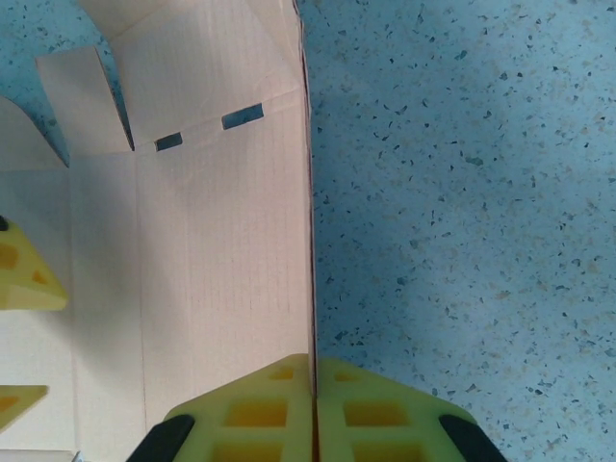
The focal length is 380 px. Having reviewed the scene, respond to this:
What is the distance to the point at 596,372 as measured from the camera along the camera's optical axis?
0.158 metres

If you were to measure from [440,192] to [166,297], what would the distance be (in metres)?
0.131

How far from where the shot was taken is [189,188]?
168 mm

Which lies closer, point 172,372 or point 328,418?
point 328,418

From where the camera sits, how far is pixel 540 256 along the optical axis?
0.160m

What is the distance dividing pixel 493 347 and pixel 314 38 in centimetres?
15.9

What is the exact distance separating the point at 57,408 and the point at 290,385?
0.166 meters

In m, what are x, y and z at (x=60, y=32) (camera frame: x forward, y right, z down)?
(0.184, -0.123, -0.100)

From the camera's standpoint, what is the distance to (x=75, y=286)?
17.7 cm

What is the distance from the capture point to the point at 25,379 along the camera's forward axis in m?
0.180

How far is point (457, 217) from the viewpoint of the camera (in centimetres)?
16.4

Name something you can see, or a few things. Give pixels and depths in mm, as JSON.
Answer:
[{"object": "paper box", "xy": [222, 242], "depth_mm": 164}]

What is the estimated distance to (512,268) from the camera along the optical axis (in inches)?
6.36

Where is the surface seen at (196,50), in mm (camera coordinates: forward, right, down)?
(165, -50, -81)

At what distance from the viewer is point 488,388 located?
16.3 cm

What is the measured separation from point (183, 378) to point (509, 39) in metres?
0.207

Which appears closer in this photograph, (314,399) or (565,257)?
(314,399)

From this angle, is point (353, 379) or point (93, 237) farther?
point (93, 237)
